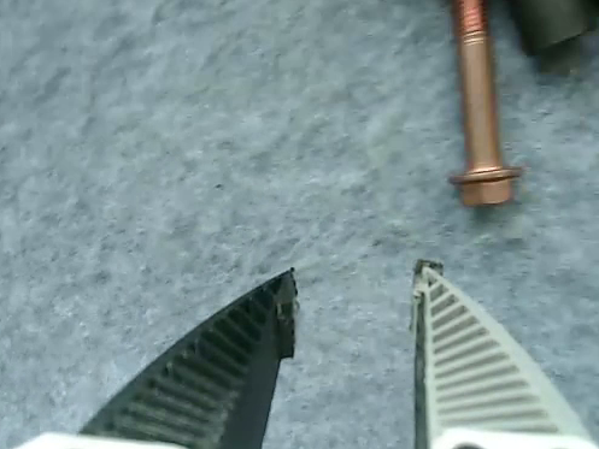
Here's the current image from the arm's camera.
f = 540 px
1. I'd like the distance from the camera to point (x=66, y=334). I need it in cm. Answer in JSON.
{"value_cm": 19.6}
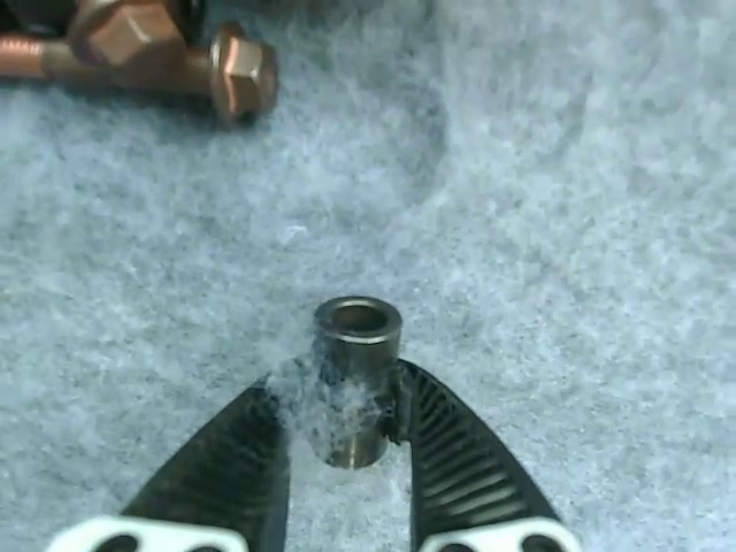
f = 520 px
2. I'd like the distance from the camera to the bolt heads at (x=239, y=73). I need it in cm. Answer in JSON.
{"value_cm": 10.4}
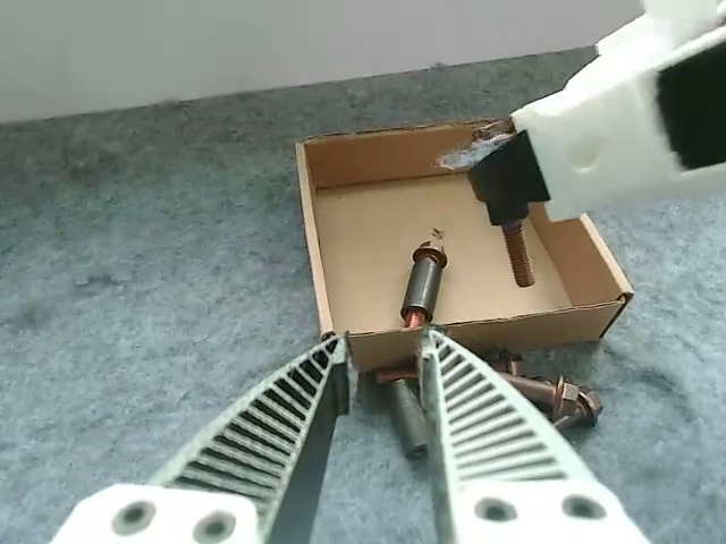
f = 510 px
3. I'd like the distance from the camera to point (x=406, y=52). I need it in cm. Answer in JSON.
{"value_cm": 47.0}
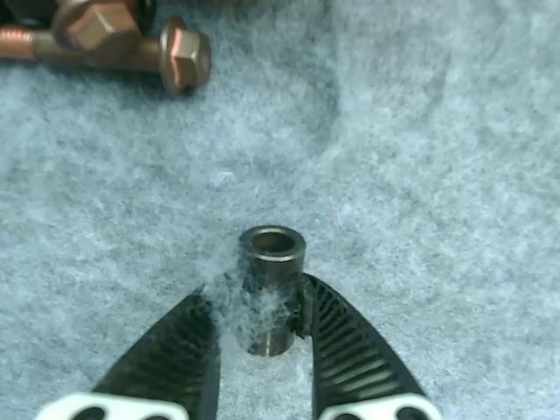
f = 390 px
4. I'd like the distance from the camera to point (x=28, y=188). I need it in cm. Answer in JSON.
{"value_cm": 12.8}
